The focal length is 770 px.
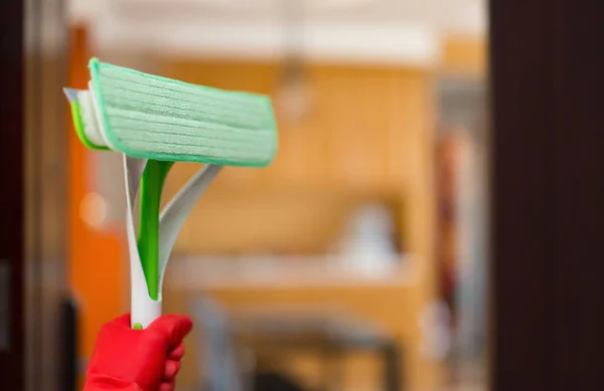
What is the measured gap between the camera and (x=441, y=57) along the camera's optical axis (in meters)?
5.82

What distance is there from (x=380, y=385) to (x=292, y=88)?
107 inches

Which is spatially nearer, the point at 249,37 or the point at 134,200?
the point at 134,200

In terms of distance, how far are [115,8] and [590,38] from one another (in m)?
4.15

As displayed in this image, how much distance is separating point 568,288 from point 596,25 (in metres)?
0.38

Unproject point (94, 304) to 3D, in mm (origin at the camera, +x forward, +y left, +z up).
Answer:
(5027, 1357, -710)

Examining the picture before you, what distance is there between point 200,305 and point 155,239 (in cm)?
400

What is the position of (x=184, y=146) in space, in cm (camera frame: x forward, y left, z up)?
(53, 8, 3)

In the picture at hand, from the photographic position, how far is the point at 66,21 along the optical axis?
54.2 inches

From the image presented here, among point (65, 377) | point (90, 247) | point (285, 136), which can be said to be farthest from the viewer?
point (285, 136)

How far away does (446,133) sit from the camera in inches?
301

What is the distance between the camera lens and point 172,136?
0.52 m

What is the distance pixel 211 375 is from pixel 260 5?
2454 millimetres

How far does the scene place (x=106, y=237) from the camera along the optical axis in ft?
16.5

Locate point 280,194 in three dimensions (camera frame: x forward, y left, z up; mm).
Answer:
(6379, 179, 8)

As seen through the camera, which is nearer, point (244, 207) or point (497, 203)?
point (497, 203)

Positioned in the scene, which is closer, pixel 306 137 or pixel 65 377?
pixel 65 377

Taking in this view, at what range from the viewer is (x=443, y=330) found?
7.36m

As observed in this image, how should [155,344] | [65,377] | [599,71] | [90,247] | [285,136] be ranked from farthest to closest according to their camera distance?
[285,136], [90,247], [65,377], [599,71], [155,344]

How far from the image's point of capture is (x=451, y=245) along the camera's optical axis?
24.6 ft

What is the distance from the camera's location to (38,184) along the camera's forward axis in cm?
119

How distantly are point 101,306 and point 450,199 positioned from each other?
12.4 ft

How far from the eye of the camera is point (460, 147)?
7516 millimetres
